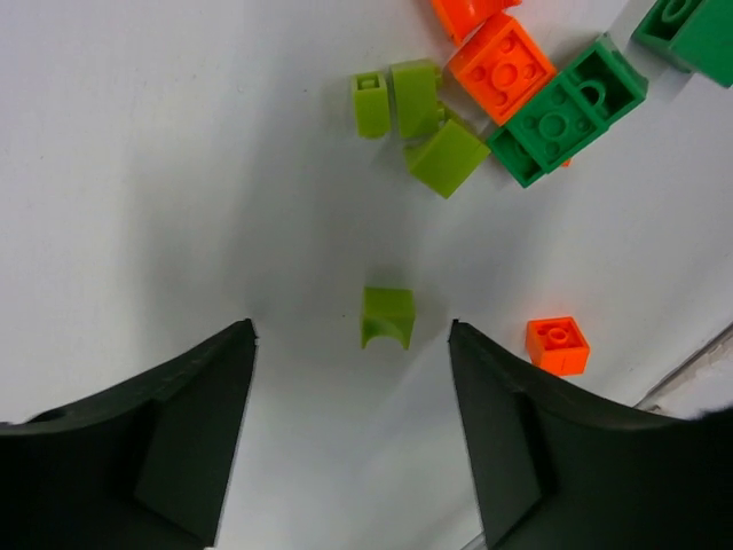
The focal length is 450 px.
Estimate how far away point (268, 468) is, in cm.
21.0
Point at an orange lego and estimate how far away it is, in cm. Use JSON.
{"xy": [558, 345], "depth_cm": 15.1}
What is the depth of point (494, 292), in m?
0.150
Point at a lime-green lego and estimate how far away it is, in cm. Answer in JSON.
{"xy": [387, 316], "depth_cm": 14.3}
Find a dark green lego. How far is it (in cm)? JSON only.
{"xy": [564, 111], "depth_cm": 9.8}
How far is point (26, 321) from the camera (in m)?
0.151
